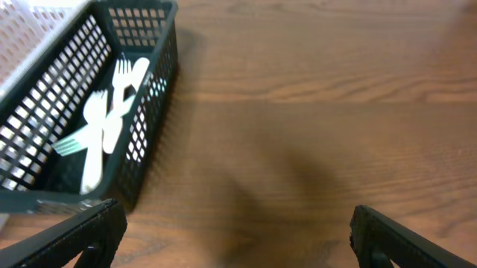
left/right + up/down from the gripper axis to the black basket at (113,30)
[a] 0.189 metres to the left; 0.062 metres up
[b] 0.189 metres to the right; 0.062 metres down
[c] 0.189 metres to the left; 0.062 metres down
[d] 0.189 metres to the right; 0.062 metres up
[a]
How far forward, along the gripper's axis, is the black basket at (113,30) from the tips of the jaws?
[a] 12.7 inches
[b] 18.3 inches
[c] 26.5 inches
[a]
